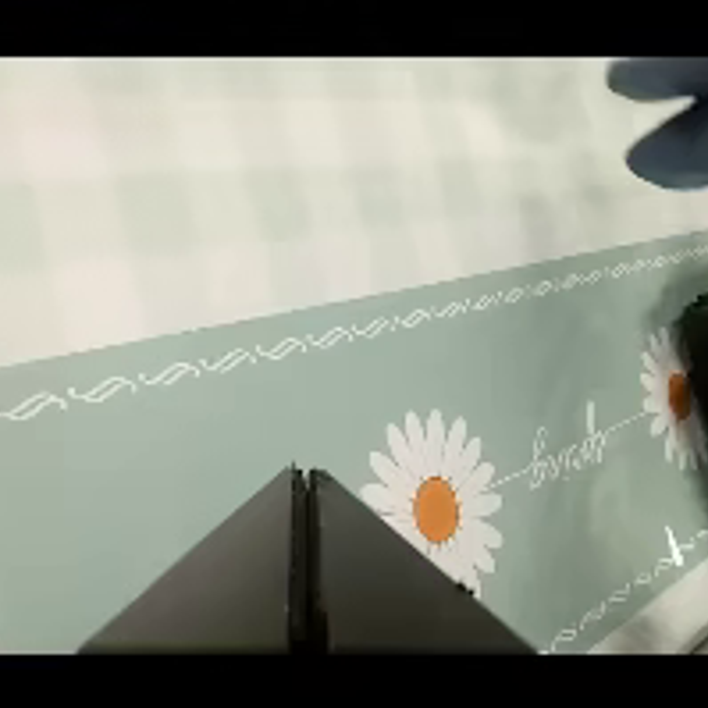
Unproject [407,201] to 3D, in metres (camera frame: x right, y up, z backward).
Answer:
(0.032, 0.092, -0.520)

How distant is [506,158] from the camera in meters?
0.59

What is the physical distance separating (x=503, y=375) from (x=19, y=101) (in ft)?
1.07

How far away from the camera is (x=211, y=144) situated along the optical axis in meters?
0.43

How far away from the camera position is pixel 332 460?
44.7 cm

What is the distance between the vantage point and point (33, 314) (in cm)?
35.5

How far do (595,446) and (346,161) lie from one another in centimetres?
27.1

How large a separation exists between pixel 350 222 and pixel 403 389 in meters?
0.10

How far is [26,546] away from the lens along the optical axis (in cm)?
33.6

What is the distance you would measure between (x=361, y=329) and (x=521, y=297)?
150 millimetres

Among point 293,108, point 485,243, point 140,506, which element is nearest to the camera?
point 140,506

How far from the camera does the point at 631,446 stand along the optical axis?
0.63 m

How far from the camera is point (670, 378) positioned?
687mm

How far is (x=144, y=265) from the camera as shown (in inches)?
15.50

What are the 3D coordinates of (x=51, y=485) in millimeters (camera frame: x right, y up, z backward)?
(-125, -54, -347)

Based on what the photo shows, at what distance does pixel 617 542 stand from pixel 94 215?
41.9cm

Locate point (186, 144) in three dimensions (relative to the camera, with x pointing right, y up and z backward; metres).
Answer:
(-0.082, 0.104, -0.421)

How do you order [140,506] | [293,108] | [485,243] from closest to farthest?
[140,506] → [293,108] → [485,243]

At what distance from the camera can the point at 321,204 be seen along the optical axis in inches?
18.66

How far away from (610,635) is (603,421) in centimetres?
14.6

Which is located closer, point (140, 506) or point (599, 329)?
point (140, 506)

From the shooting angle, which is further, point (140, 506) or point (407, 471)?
point (407, 471)

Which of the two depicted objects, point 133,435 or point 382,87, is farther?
point 382,87
